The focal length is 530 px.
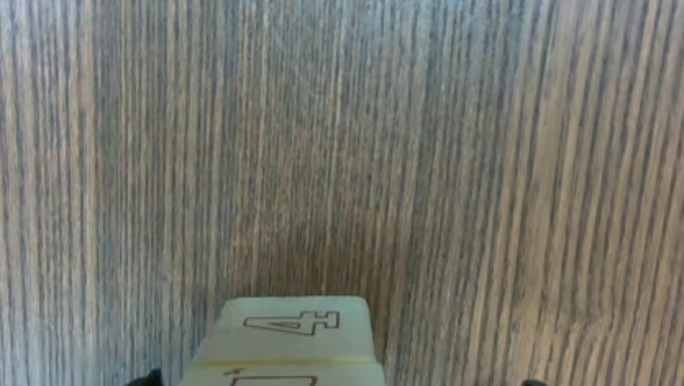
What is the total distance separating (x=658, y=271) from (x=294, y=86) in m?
0.086

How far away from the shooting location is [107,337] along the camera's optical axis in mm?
115

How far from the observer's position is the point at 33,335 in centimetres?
11.5

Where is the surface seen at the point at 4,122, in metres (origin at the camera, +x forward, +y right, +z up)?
(0.108, -0.069, 0.014)

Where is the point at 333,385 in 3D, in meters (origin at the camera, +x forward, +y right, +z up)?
(0.075, -0.001, -0.027)

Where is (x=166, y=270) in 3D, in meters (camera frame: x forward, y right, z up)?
(0.113, -0.037, -0.016)

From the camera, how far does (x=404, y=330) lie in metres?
0.114

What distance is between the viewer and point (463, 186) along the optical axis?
0.360 ft

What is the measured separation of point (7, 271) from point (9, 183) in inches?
0.76

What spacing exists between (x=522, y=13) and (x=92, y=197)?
0.310 feet

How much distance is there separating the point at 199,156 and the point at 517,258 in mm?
70

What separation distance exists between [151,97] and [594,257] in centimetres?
9.8

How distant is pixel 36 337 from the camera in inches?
4.52

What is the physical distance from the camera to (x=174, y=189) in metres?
0.110

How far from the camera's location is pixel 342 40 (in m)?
0.106

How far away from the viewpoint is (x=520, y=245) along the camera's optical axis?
4.42 inches

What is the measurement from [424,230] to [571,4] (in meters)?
0.053

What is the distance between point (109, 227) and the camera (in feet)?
0.365
